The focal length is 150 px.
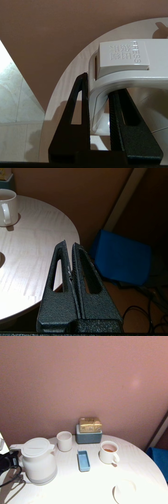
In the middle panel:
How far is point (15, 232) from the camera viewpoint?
47.0 centimetres

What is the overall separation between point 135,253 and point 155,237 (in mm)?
163

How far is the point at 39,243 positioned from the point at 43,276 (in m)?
0.132

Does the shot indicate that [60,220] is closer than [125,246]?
Yes

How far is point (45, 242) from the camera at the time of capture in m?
0.462

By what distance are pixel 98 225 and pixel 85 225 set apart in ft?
0.239

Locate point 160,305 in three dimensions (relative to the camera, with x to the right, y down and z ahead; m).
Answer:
(0.346, 0.250, 0.756)

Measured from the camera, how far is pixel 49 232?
50.4 centimetres

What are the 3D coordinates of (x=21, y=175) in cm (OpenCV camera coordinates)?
(-28.0, -34.5, 63.9)

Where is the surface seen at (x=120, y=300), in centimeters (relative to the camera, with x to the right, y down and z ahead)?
(16.3, 22.4, 72.8)

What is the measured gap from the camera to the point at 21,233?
1.550 ft

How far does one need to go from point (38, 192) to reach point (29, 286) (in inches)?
20.94

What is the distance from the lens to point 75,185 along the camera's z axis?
710mm

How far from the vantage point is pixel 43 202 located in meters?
0.663

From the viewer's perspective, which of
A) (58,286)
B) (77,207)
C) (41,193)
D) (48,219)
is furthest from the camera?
(77,207)

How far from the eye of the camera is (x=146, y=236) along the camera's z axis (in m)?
0.893

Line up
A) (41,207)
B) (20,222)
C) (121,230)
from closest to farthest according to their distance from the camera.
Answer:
(20,222)
(41,207)
(121,230)

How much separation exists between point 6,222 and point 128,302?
620 millimetres

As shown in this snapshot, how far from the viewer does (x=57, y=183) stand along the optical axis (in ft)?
2.271

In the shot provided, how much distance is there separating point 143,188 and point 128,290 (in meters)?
0.478

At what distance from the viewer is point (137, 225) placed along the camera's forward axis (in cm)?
84.6

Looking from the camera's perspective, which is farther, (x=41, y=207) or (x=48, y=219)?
(x=41, y=207)

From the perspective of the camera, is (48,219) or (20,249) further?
(48,219)
